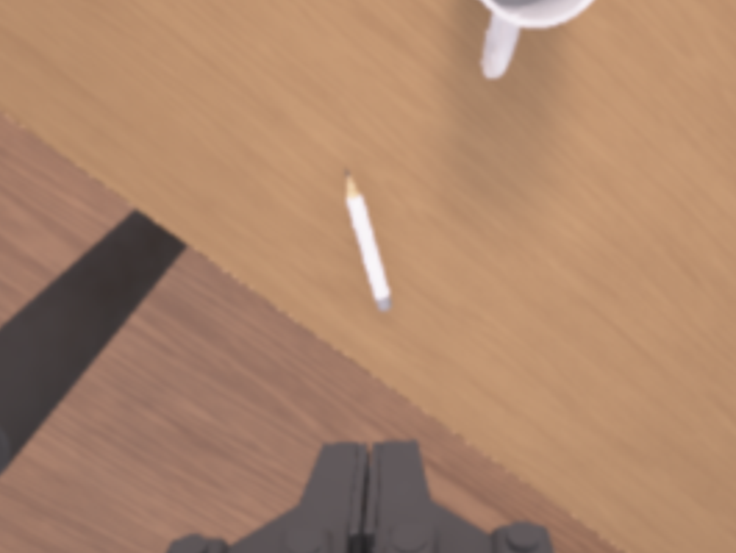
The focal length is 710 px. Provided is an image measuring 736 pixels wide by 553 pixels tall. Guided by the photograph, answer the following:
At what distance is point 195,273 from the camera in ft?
4.107

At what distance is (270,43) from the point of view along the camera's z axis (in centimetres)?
48.6

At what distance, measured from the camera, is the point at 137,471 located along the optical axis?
1.443m

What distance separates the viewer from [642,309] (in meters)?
0.548

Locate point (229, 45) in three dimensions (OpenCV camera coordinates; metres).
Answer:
(-0.093, -0.158, 0.489)

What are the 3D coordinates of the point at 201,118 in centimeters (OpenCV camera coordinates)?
(-11.6, -11.3, 51.2)

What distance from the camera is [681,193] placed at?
50.5 centimetres

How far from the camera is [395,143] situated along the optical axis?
0.508 metres

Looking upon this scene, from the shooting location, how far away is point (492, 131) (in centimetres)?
49.8

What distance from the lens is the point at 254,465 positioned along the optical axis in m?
1.419
